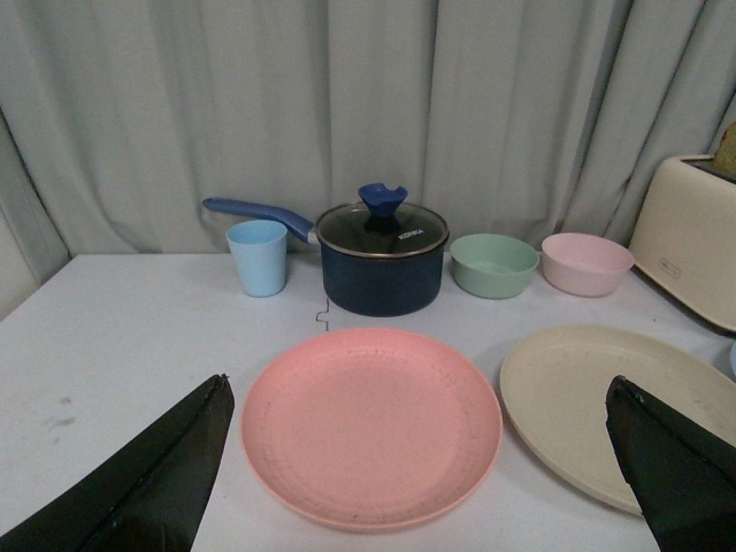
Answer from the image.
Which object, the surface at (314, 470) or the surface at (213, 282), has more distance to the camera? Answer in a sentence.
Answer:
Between the surface at (314, 470) and the surface at (213, 282), the greater distance from the camera belongs to the surface at (213, 282).
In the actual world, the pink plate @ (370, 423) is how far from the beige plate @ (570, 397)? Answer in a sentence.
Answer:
The distance from the pink plate @ (370, 423) to the beige plate @ (570, 397) is 0.196 metres.
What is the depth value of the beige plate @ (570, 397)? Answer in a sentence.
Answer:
The photo places the beige plate @ (570, 397) at a depth of 0.444 metres.
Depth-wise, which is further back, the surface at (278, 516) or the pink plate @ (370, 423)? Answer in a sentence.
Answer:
Measured from the camera, the farther of the surface at (278, 516) and the pink plate @ (370, 423) is the pink plate @ (370, 423).
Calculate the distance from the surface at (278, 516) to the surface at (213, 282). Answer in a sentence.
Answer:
The surface at (278, 516) and the surface at (213, 282) are 0.376 metres apart.
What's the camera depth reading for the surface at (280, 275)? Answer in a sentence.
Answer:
From the viewpoint of this photo, the surface at (280, 275) is 0.608 metres away.
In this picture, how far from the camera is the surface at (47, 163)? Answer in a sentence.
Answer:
From where the picture was taken, the surface at (47, 163) is about 0.599 metres away.
